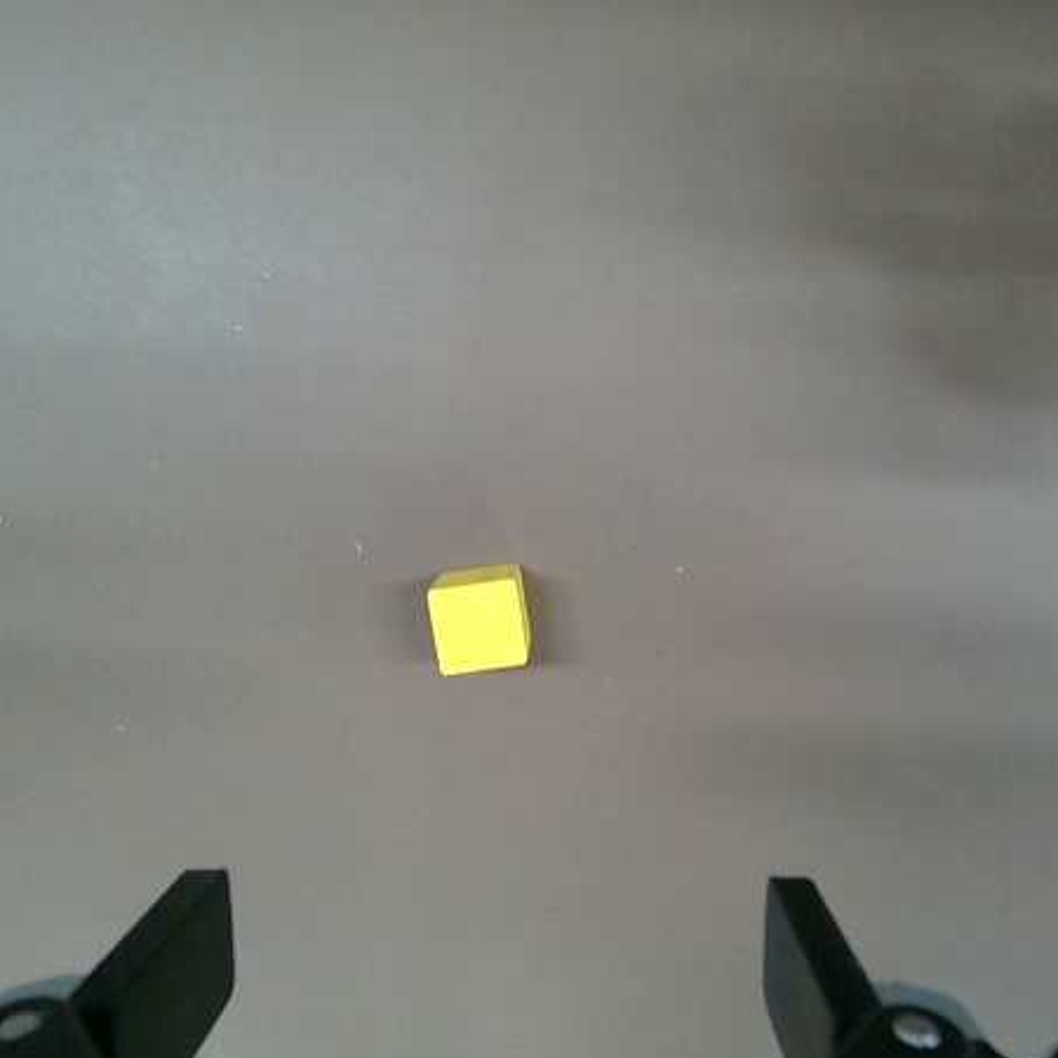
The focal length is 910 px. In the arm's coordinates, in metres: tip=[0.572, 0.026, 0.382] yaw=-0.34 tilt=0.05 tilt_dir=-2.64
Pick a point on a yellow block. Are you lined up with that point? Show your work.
Yellow block: at (480, 624)
Spot straight below the gripper: (566, 567)
Error right in the image: about -0.046 m
Error up in the image: about -0.023 m
Image right, in the arm's axes = (cos(yaw), sin(yaw)) = (cos(-0.34), sin(-0.34)) = (0.943, -0.333)
Image up, in the arm's axes = (-sin(yaw), cos(yaw)) = (0.333, 0.943)
Move = error right * image right + error up * image up = -0.046 * (0.943, -0.333) + (-0.023) * (0.333, 0.943) = (-0.051, -0.006) m
New position = tip + move = (0.572, 0.026) + (-0.051, -0.006) = (0.521, 0.020) m
Distance to move = sqrt((-0.051)^2 + (-0.006)^2) = 0.051 m
Lined up (within 0.02 m)? 0.051 >= 0.02, so no
